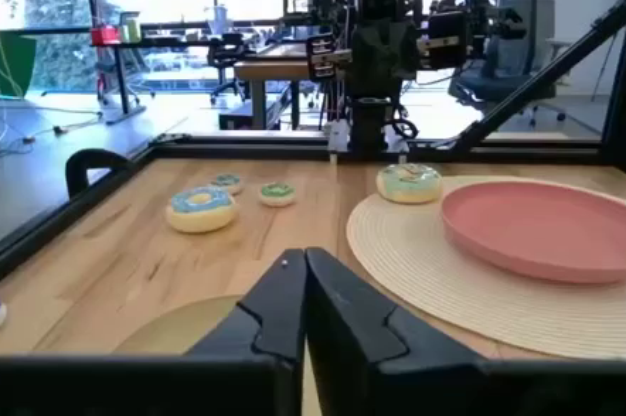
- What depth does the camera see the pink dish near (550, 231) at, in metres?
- 0.470m
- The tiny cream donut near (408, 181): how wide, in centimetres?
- 7.8cm
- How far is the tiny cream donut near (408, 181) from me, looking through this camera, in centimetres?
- 58.9cm
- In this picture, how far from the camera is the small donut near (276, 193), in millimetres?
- 607mm
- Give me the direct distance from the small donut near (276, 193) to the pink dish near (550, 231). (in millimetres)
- 313mm
